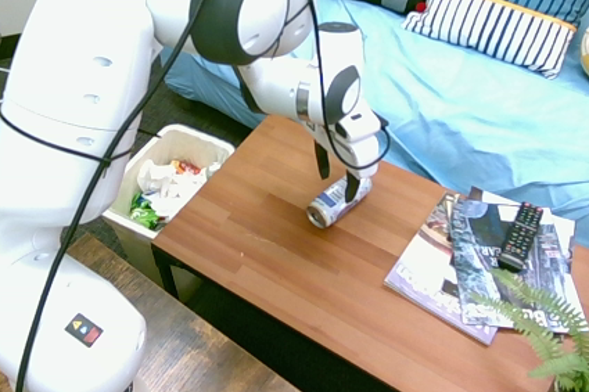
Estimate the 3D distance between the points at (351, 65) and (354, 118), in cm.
10.5
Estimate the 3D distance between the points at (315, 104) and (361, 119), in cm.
13.3
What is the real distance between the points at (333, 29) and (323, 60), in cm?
5.8
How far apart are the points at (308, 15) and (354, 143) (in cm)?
34.1
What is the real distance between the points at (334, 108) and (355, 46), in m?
0.12
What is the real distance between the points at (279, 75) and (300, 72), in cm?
3.3
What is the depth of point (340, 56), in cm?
86.0
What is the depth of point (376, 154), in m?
0.95
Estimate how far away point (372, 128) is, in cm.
93.1
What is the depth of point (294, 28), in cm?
64.0
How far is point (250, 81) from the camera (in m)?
0.85
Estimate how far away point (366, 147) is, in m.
0.94
